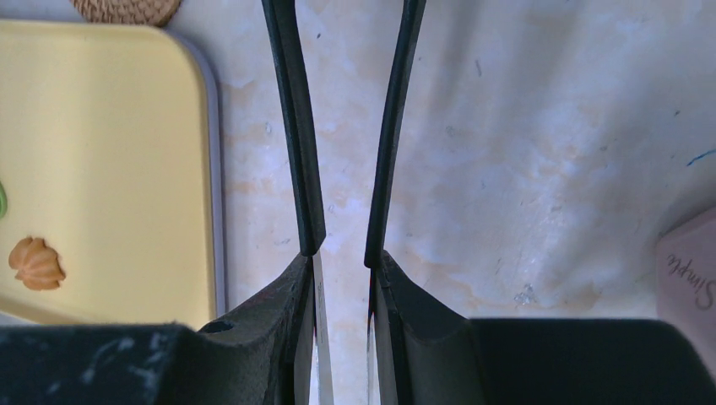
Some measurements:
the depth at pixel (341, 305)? 22.6 cm.
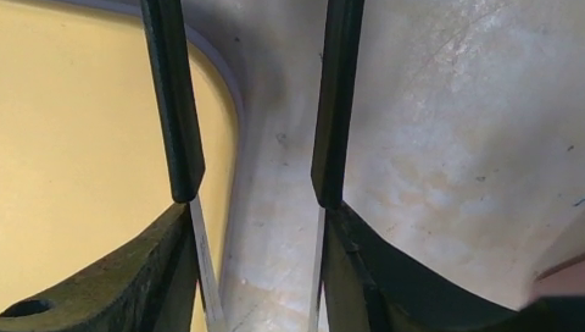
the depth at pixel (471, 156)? 17.6 cm.
